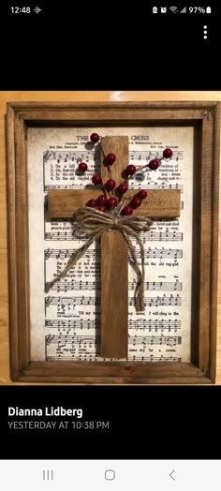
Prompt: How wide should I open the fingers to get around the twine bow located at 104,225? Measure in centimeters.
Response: 13.9 centimeters

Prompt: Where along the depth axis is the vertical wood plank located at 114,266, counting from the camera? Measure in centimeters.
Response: 66.2 centimeters

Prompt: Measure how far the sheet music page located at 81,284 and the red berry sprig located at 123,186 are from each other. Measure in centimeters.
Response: 13.2 centimeters

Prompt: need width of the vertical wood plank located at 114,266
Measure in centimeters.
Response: 3.2 centimeters

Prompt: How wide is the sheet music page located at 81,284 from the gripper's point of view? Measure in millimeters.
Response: 199 millimeters

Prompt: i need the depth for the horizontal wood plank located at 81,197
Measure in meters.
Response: 0.659 meters

